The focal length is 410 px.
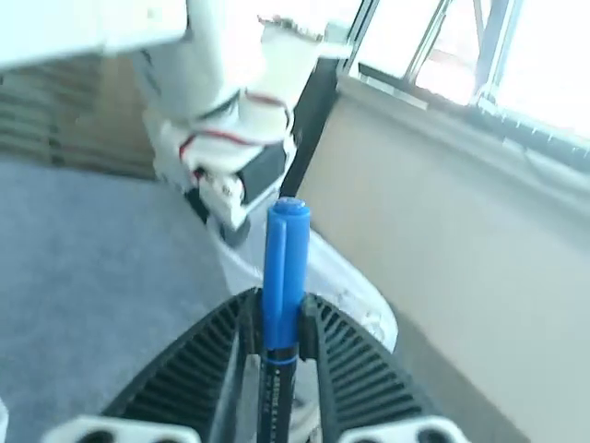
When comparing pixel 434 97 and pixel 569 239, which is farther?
pixel 434 97

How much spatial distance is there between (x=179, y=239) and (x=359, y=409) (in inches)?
20.61

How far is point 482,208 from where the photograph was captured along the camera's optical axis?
1.730 ft

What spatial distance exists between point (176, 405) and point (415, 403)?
0.047m

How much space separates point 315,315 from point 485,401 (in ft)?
1.620

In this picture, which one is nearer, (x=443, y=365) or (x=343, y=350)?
(x=343, y=350)

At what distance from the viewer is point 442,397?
500 mm

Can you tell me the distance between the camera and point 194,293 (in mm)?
473

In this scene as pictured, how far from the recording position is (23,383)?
0.292 meters

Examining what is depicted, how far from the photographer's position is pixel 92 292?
15.98 inches

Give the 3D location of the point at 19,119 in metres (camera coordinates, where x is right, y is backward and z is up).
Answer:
(-0.433, -0.627, 0.154)

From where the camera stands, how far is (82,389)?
1.010 feet

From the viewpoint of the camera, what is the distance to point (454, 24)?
721 millimetres

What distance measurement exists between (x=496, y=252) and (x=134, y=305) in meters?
0.419

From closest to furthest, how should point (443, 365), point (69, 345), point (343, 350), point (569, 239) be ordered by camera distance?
point (343, 350) → point (69, 345) → point (569, 239) → point (443, 365)

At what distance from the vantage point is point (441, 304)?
1.852ft

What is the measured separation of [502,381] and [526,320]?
0.262 ft

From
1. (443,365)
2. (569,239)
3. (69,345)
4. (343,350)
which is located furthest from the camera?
(443,365)

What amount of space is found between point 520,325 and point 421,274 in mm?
141

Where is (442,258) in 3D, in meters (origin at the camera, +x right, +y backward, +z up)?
(0.185, -0.566, -0.050)

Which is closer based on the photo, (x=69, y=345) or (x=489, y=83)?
(x=69, y=345)

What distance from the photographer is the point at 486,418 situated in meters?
0.500

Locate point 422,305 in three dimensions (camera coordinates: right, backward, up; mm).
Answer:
(163, -584, -118)
